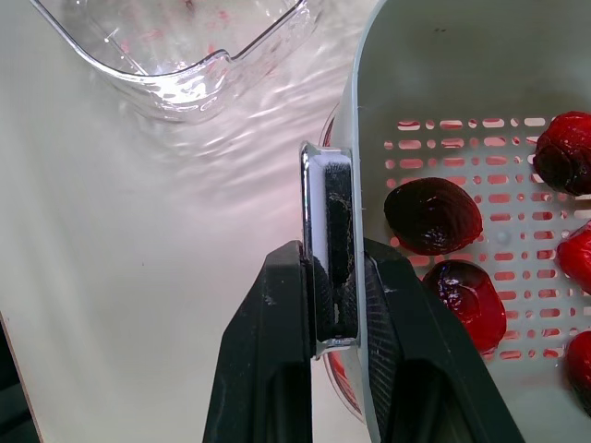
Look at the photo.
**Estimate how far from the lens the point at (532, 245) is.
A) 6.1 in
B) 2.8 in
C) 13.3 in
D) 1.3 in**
A) 6.1 in

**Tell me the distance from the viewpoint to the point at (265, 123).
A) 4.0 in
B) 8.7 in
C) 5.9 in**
B) 8.7 in

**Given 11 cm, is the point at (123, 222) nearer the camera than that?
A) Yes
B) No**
B) No

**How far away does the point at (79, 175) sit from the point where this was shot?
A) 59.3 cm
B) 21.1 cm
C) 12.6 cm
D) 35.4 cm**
B) 21.1 cm

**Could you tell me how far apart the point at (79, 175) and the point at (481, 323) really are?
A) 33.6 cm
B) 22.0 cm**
B) 22.0 cm

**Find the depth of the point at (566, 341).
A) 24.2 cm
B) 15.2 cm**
B) 15.2 cm

